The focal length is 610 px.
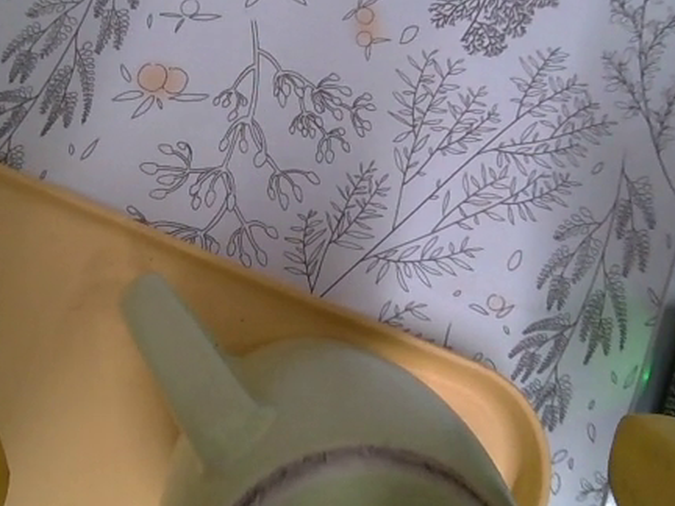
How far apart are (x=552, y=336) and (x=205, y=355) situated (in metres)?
0.137

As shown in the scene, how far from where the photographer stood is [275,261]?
0.205 metres

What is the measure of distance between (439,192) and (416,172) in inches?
0.43

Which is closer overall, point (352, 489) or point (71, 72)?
point (352, 489)

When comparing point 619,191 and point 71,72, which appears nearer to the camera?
point 71,72

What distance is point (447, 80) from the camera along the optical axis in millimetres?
221

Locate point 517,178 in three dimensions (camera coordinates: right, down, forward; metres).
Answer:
(0.064, -0.027, 0.221)

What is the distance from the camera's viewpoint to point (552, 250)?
0.220 meters

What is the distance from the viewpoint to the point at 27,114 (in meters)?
0.198

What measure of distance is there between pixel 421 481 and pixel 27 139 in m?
0.171

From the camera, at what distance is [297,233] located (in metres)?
0.207

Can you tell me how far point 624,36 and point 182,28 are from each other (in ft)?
0.542

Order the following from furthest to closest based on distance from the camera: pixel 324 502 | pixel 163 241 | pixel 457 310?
pixel 457 310
pixel 163 241
pixel 324 502

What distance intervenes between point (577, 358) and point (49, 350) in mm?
176

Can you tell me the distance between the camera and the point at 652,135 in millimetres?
230

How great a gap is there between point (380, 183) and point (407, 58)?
0.157 feet

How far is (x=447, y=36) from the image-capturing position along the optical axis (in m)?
0.223

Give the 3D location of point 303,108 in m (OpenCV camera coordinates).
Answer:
(-0.012, -0.051, 0.212)

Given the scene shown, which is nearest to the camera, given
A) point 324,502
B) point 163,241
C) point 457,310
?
point 324,502

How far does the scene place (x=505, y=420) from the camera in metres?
0.203

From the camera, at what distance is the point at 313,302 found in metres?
0.198

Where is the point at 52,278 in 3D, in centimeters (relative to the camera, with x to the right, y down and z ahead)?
(-9.2, 0.8, 19.1)
